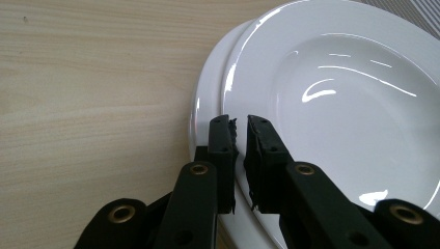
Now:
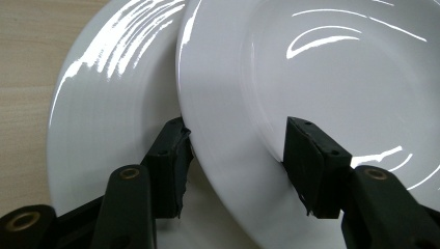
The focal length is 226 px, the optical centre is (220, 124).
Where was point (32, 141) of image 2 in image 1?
[150, 146]
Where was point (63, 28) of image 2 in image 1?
[160, 59]
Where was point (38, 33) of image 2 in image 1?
[145, 64]
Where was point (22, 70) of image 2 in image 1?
[137, 92]
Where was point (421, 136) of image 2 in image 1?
out of view
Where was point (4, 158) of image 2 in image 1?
[135, 158]
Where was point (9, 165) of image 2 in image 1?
[138, 163]
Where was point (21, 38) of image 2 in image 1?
[134, 69]
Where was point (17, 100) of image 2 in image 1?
[137, 115]
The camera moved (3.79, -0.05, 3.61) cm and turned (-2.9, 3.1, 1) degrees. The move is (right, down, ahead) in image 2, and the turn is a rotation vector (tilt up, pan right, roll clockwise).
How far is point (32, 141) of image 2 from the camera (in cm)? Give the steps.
Same point in image 1: (150, 146)
Lens distortion: small
Without the rotation = (150, 146) rotated by (2.9, -3.1, -1) degrees = (137, 136)
Parallax in x = 137 - 32 = 105 px
Pixels from centre = 137 - 220 = -83 px
Depth = (focal length * move right - pixels from centre * move ahead) / parallax = (226 * 3.79 - (-83) * 3.61) / 105 = (856.54 - (-299.63)) / 105 = 1156.17 / 105 = 11.0 cm
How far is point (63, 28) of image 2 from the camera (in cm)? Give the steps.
Same point in image 1: (160, 59)
Lens distortion: small
Without the rotation = (160, 59) rotated by (2.9, -3.1, -1) degrees = (144, 46)
Parallax in x = 144 - 63 = 81 px
Pixels from centre = 144 - 220 = -76 px
Depth = (focal length * move right - pixels from centre * move ahead) / parallax = (226 * 3.79 - (-76) * 3.61) / 81 = (856.54 - (-274.36)) / 81 = 1130.9 / 81 = 14.0 cm
